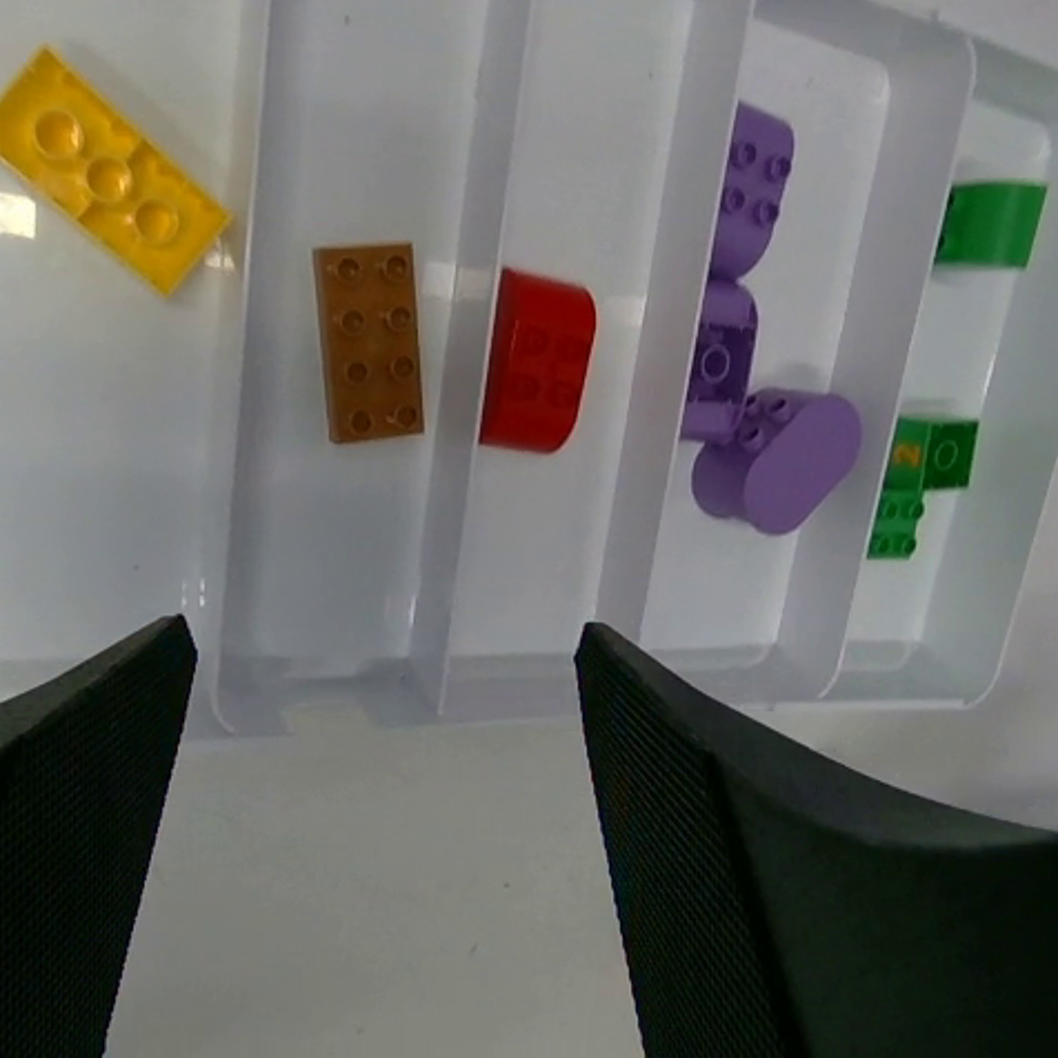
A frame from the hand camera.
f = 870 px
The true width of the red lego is 34 mm.
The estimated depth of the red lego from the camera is 295 mm.
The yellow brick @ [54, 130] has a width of 30 mm.
